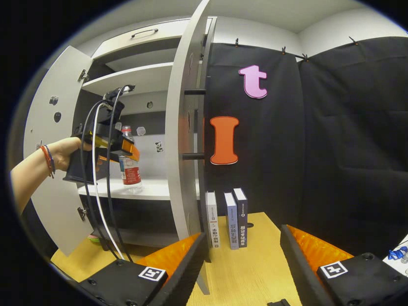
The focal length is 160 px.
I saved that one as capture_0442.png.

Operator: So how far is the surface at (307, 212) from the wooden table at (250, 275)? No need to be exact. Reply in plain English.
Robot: I'd say 0.64 metres.
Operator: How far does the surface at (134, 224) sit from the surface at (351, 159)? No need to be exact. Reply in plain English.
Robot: Roughly 1.16 metres in a straight line.
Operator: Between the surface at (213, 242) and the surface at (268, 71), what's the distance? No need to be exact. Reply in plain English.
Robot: Approximately 1.18 metres.
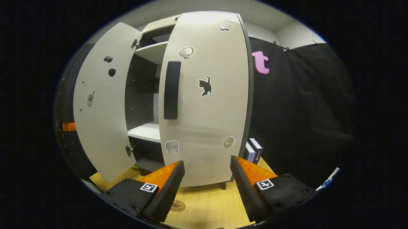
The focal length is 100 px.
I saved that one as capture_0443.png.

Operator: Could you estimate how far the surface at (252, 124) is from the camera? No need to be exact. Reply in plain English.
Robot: Its depth is about 0.73 metres.
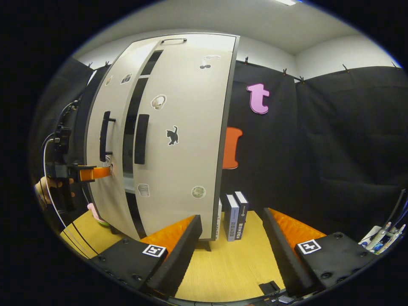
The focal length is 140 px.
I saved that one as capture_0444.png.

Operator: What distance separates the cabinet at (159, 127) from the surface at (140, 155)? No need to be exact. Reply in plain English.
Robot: Close to 0.07 metres.
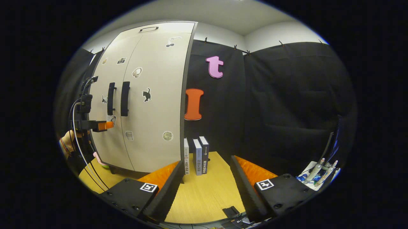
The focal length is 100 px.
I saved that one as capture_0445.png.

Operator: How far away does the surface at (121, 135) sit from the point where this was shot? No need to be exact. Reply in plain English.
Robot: It's roughly 0.23 metres from the lens.
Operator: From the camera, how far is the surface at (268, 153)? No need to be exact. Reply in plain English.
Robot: That's 0.72 metres.
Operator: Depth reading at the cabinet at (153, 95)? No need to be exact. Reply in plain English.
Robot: About 0.24 metres from the camera.
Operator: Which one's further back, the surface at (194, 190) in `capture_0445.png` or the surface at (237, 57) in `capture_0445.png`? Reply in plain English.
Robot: It's the surface at (237, 57) in `capture_0445.png`.
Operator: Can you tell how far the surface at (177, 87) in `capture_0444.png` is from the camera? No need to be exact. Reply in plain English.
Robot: The depth is 0.26 metres.
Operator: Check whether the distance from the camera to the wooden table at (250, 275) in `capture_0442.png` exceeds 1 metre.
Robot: No.
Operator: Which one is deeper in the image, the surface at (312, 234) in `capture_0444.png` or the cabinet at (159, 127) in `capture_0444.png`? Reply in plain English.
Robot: The cabinet at (159, 127) in `capture_0444.png` sits farther back.
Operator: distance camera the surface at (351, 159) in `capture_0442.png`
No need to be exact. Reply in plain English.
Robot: The camera is 0.55 metres from the surface at (351, 159) in `capture_0442.png`.
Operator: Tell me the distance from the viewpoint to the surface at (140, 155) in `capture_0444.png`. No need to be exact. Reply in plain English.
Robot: The depth is 0.25 metres.
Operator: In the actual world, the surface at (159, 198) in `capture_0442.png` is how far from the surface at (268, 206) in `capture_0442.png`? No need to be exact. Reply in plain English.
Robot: Approximately 0.73 metres.
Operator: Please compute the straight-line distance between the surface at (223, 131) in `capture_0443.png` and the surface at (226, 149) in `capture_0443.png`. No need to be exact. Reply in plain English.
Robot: I get 0.05 metres.
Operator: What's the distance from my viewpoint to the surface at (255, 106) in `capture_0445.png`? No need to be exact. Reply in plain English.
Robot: Its depth is about 0.86 metres.
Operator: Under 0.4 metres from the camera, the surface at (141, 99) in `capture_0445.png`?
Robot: Yes.
